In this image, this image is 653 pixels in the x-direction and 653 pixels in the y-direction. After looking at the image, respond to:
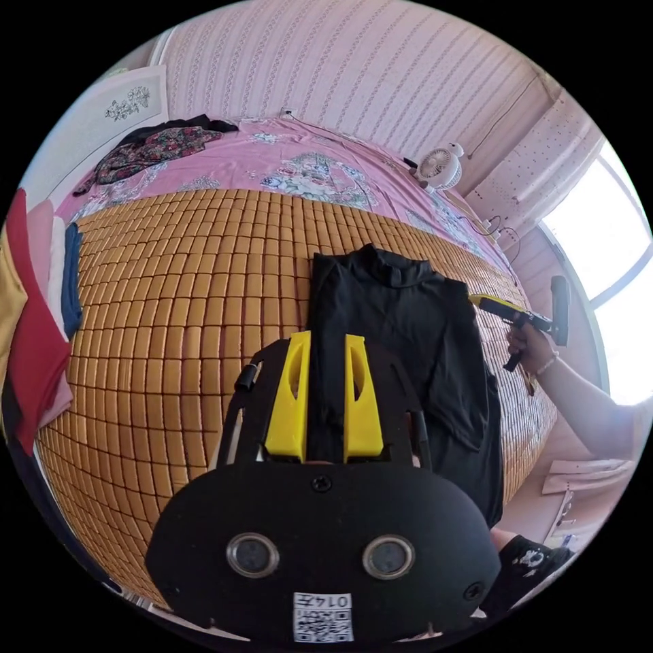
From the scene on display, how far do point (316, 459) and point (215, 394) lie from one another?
0.140 meters

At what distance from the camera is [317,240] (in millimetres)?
344

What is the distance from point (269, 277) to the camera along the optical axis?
10.69 inches

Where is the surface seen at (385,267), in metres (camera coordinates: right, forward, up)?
(0.104, 0.327, 0.119)

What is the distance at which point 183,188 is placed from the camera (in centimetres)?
29.6

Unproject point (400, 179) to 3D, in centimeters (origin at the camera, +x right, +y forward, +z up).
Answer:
(33.2, 67.5, 70.4)

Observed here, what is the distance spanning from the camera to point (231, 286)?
246mm

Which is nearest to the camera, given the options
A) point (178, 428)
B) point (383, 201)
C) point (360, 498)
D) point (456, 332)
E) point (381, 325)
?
point (360, 498)

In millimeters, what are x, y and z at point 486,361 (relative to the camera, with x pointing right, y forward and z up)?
(404, 385, -72)

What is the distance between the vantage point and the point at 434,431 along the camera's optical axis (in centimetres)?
26.4

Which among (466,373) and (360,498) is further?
(466,373)

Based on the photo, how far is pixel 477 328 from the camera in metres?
0.377

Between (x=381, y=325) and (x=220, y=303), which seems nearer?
(x=220, y=303)

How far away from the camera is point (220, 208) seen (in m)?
0.297

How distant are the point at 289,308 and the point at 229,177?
1.372 ft

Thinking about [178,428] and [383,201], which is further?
[383,201]

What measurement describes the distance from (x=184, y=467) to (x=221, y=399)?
0.098 m

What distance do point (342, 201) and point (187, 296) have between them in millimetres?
436

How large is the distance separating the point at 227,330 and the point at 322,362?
0.128 m

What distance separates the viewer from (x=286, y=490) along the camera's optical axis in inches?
1.70

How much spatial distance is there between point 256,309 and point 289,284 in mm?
65

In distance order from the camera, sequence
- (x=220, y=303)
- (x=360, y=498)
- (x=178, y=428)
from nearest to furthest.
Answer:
(x=360, y=498), (x=178, y=428), (x=220, y=303)

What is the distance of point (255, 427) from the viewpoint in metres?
0.065
